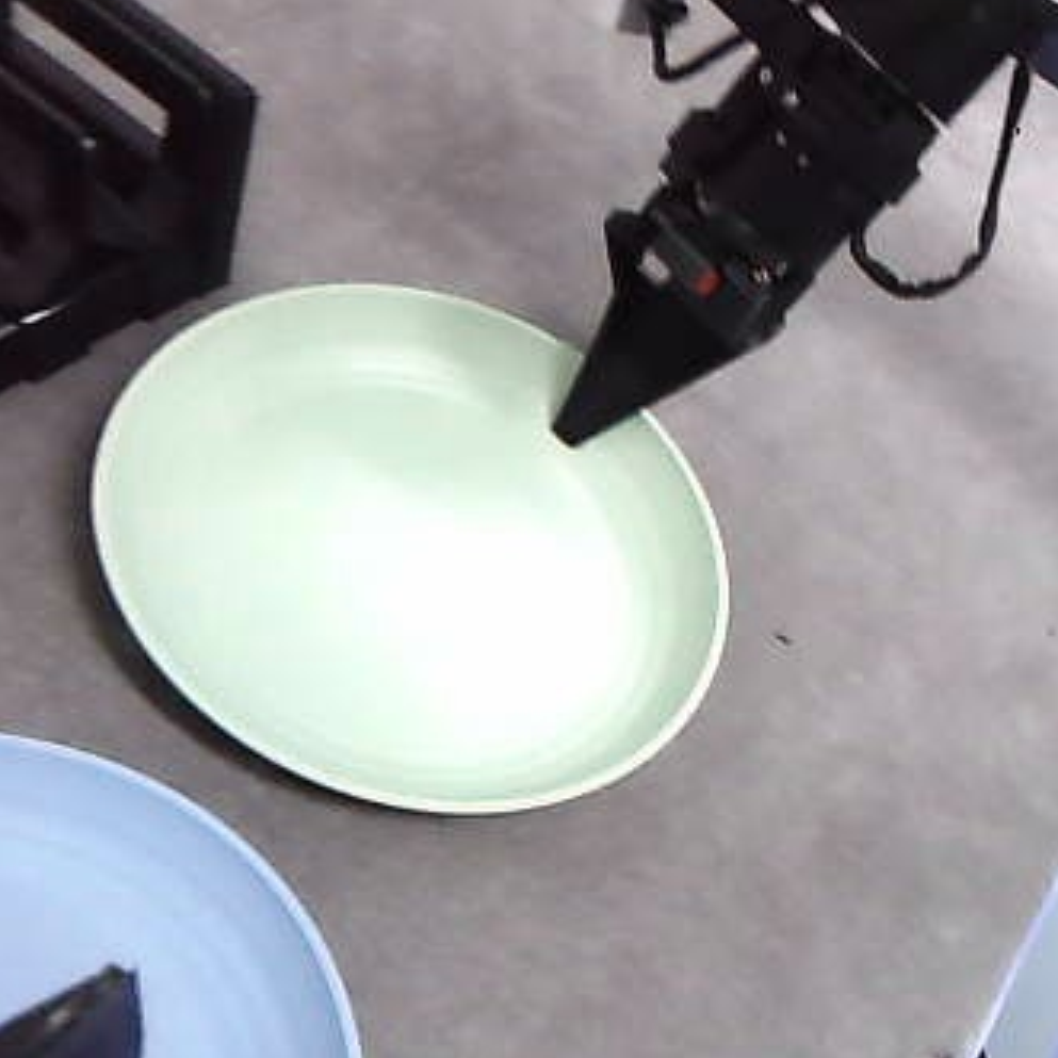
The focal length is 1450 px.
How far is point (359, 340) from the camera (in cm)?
51.4
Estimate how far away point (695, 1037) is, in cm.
41.5
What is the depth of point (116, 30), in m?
0.47
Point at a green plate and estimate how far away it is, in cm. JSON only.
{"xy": [455, 615], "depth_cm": 47.3}
